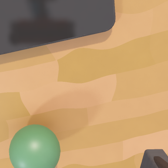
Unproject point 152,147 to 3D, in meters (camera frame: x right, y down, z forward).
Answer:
(0.086, 0.083, 0.287)

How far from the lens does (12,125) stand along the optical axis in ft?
0.777

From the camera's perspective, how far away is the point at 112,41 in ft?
0.714

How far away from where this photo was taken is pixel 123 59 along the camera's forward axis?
0.228 meters

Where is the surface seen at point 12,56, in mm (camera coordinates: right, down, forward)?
(-73, -28, 204)

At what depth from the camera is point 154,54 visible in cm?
23.2

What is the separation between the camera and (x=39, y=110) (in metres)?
0.235

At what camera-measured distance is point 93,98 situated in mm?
241

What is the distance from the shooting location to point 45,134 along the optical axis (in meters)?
0.210

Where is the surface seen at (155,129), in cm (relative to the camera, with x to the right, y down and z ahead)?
(8.7, 5.6, 27.5)

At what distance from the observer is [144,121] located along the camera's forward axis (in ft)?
0.876

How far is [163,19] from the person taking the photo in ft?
0.716
